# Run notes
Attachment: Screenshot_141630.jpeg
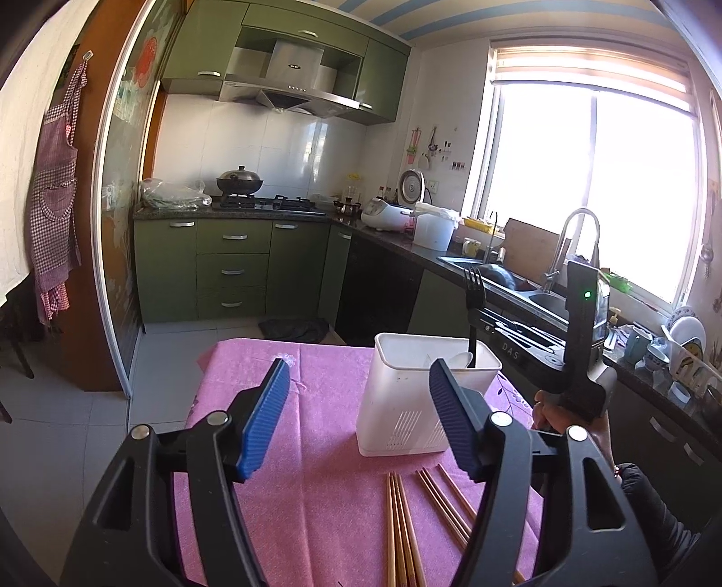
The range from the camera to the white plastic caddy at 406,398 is 0.270 m.
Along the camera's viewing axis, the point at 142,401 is 0.976 m out.
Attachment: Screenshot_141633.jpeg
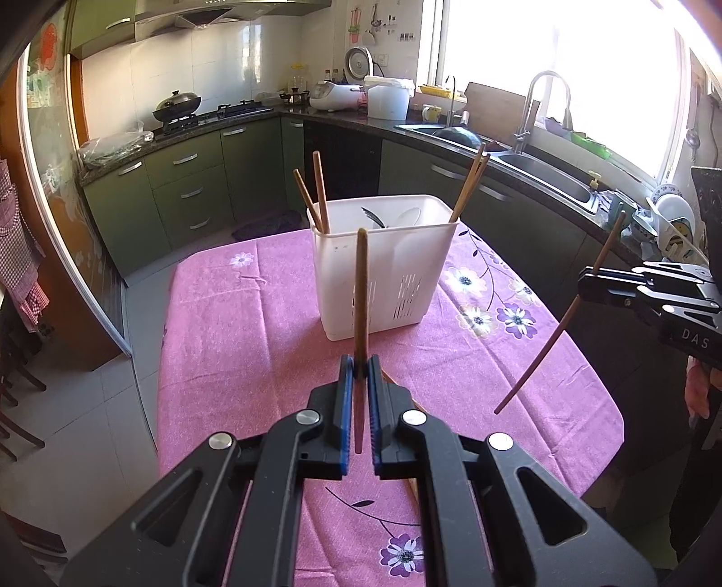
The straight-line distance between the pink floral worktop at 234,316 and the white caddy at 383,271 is 0.220 m.
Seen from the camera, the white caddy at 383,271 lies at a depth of 0.273 m.
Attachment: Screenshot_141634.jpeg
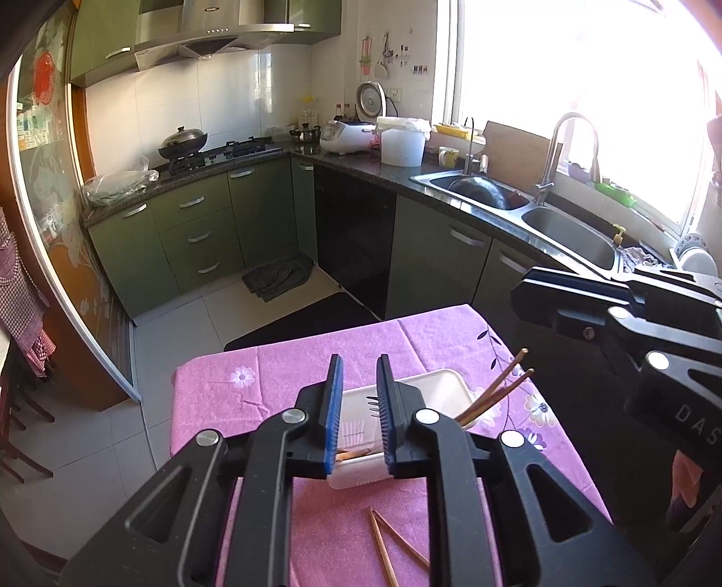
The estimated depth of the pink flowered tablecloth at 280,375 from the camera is 0.417 m.
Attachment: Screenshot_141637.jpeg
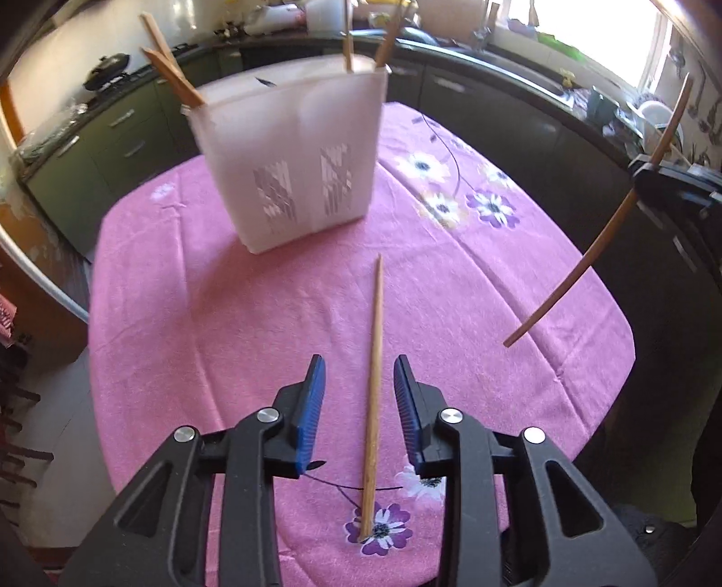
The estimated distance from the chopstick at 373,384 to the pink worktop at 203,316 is 0.161 m.
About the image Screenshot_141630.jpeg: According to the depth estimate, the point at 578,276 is 0.166 m from the camera.
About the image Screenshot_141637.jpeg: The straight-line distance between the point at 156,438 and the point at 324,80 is 0.301 m.
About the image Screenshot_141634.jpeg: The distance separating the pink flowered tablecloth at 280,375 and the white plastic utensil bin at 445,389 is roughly 0.272 m.
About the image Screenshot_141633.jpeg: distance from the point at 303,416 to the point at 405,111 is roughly 1.418 m
